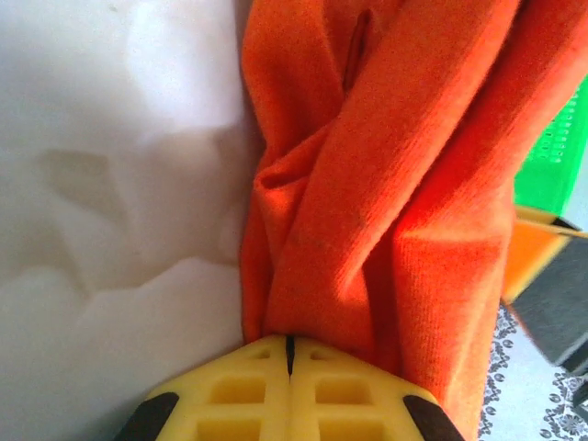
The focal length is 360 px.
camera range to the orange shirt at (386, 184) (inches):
2.3
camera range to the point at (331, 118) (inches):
2.9
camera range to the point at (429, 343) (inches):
2.8
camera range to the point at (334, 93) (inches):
2.8
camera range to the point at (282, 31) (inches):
2.6
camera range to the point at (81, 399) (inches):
2.1
